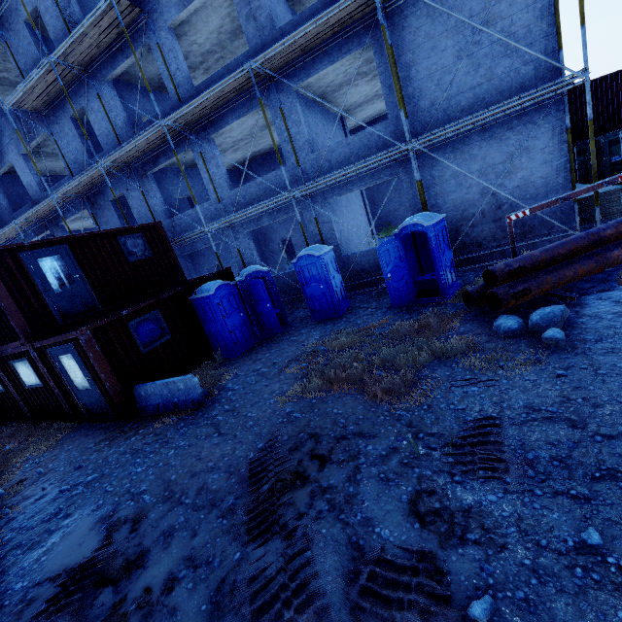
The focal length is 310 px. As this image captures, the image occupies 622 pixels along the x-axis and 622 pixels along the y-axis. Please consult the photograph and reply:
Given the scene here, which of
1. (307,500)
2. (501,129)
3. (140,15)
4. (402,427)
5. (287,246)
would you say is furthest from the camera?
(287,246)

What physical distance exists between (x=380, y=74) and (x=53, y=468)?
13981 mm

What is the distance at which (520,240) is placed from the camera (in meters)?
10.3

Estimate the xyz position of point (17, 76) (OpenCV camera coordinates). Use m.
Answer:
(-16.91, -13.50, 17.89)

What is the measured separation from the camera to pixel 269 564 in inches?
131

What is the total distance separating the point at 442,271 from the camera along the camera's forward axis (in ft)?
27.7

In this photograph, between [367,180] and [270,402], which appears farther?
[367,180]

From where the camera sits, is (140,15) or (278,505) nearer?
(278,505)

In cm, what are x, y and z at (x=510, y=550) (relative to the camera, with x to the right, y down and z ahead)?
(176, 212, 275)

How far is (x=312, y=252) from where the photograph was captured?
9.99m

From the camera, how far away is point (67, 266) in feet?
31.2

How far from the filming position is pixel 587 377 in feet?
14.2

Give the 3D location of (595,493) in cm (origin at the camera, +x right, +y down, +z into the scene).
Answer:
(276, 177, 302)

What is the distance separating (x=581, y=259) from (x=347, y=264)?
7.45 m

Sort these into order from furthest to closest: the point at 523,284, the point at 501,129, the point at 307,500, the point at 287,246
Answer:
the point at 287,246 > the point at 501,129 > the point at 523,284 > the point at 307,500

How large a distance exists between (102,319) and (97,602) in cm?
624

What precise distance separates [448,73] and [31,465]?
15.5 metres

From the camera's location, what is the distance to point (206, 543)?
393cm

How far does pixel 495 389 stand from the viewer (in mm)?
4723

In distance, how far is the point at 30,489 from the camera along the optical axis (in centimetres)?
641

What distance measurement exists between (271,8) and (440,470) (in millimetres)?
15904

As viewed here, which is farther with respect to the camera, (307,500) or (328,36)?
(328,36)

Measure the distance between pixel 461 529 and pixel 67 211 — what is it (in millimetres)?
22298
